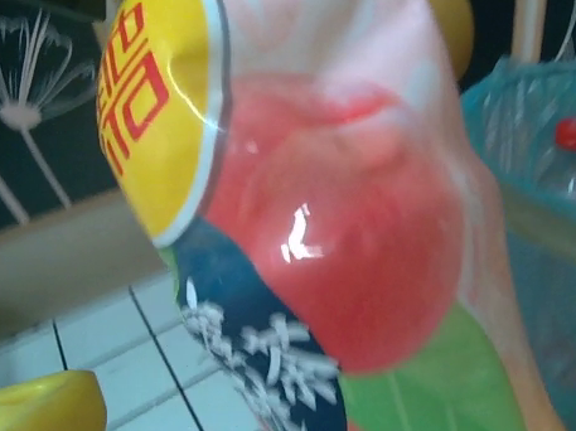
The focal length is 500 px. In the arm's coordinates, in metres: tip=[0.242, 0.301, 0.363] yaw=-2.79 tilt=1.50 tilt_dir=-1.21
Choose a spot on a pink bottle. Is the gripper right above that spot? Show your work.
Pink bottle: pixel (329, 229)
Going straight down, the gripper lands at: (339, 393)
Gap right in the picture ≈ 0.003 m
Gap up in the picture ≈ -0.007 m (measured parallel to the ground, though from here the point appears above the landing spot)
Picture right, in the arm's axes = (cos(yaw), sin(yaw)) = (cos(-2.79), sin(-2.79)) = (-0.939, -0.344)
Picture up, in the arm's axes = (-sin(yaw), cos(yaw)) = (0.344, -0.939)
Move = gap right × picture right + gap up × picture up = 0.003 × (-0.939, -0.344) + (-0.007) × (0.344, -0.939) = (-0.005, 0.006) m
Target = tip + move = (0.242, 0.301) + (-0.005, 0.006) = (0.237, 0.307) m
Length of the move = √((-0.005)² + 0.006²) = 0.008 m
Lined up (within 0.02 m)? 0.008 < 0.02, so yes
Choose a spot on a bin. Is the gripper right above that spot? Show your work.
Bin: pixel (517, 143)
Going straight down, the gripper lands at: (339, 393)
Gap right in the picture ≈ 0.152 m
Gap up in the picture ≈ 0.341 m
Picture right, in the arm's axes = (cos(yaw), sin(yaw)) = (cos(-2.79), sin(-2.79)) = (-0.939, -0.344)
Picture up, in the arm's axes = (-sin(yaw), cos(yaw)) = (0.344, -0.939)
Move = gap right × picture right + gap up × picture up = 0.152 × (-0.939, -0.344) + 0.341 × (0.344, -0.939) = (-0.025, -0.372) m
Target = tip + move = (0.242, 0.301) + (-0.025, -0.372) = (0.217, -0.071) m
Length of the move = √((-0.025)² + (-0.372)²) = 0.373 m
Lined up (within 0.02 m)? 0.373 ≥ 0.02, so no
